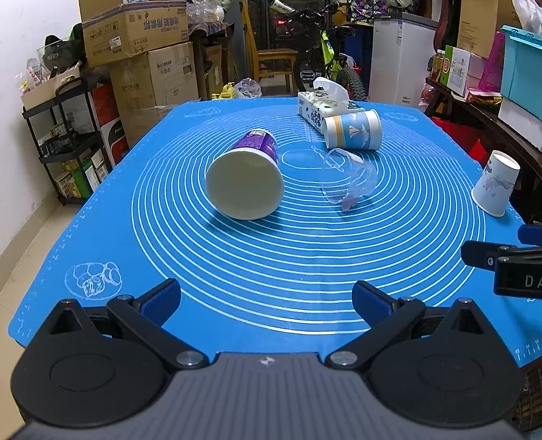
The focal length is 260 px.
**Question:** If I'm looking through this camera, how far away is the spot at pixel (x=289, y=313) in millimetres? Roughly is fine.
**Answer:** I'd say 204 millimeters.

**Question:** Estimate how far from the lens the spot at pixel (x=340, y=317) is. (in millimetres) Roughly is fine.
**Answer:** Somewhere near 198 millimeters.

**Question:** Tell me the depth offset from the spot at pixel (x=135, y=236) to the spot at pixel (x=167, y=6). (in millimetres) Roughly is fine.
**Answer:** Approximately 523 millimeters.

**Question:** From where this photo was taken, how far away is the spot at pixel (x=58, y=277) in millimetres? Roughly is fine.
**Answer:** Looks like 226 millimeters.

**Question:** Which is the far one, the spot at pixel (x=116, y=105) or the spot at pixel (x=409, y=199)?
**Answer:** The spot at pixel (x=116, y=105) is more distant.

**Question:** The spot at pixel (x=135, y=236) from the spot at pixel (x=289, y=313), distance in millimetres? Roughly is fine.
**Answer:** roughly 194 millimeters

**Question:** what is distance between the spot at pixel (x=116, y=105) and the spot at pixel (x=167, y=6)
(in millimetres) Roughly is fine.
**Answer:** Estimated: 531 millimeters.

